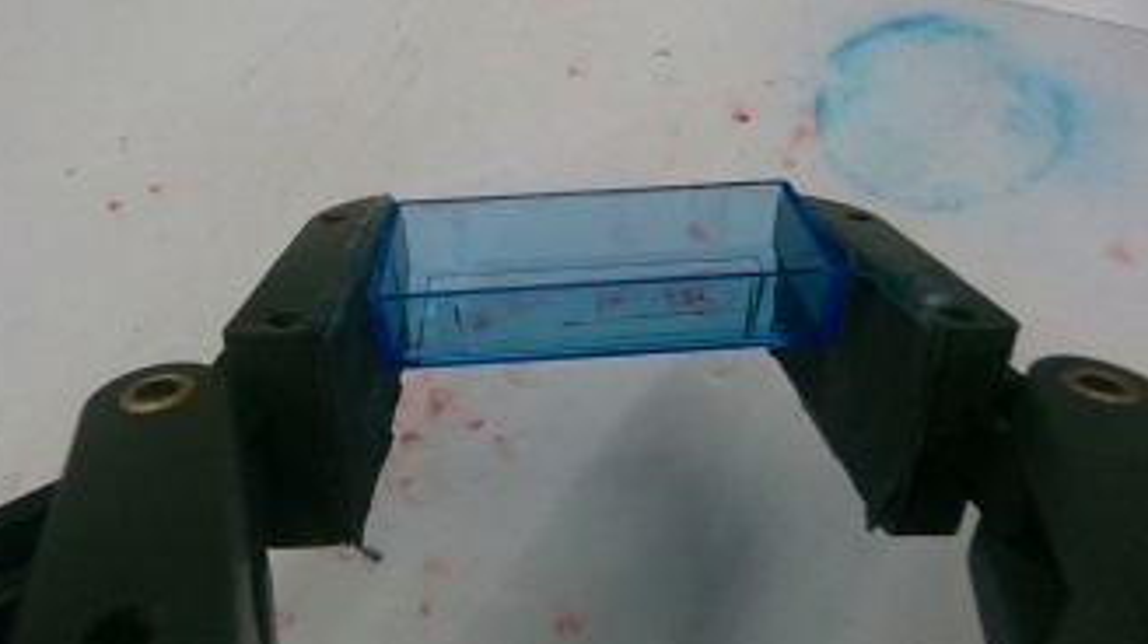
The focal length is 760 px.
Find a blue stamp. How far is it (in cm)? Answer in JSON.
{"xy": [950, 120], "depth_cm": 14.5}
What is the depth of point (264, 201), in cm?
18.1
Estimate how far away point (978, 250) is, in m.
0.13
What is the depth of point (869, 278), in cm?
8.4
